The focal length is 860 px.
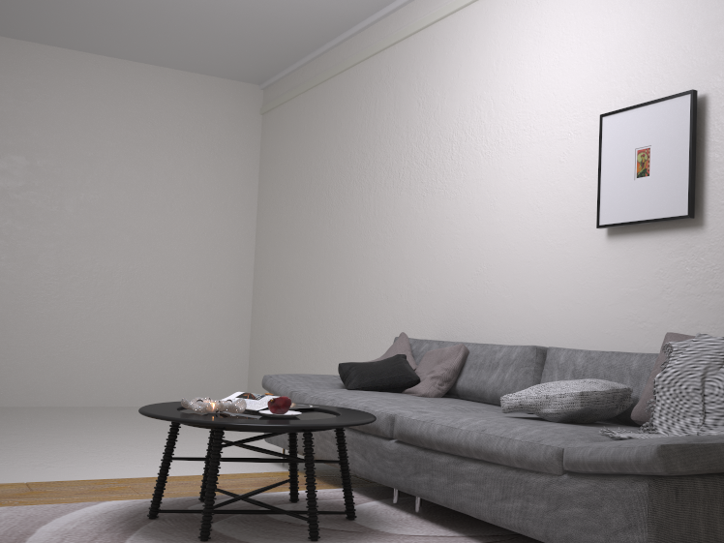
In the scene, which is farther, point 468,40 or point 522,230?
point 468,40

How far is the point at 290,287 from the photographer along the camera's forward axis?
304 inches

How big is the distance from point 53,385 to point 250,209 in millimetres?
2483

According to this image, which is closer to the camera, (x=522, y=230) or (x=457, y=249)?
(x=522, y=230)

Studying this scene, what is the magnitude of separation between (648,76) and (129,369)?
5500mm

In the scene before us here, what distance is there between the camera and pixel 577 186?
451cm

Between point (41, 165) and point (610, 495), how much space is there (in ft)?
21.0

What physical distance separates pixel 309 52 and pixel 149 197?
2034mm

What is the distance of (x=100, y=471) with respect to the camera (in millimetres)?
4463

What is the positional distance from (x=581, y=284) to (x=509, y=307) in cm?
60

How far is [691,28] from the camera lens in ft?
12.9

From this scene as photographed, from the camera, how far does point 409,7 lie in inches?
244

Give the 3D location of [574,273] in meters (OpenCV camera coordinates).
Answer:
(1.11, 0.01, 4.49)

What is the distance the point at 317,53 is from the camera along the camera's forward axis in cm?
746

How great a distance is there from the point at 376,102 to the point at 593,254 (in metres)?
2.71

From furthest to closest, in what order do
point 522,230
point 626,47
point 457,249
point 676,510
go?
point 457,249
point 522,230
point 626,47
point 676,510

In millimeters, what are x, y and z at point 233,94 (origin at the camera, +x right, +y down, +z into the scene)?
(-1273, -1757, 8525)

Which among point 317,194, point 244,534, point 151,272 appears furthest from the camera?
point 151,272

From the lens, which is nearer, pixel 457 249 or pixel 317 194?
pixel 457 249

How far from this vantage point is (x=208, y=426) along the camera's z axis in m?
3.17

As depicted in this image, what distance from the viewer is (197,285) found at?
326 inches

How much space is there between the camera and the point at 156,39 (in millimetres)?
7392

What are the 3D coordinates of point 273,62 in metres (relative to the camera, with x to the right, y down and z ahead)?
(-0.81, -1.92, 7.89)
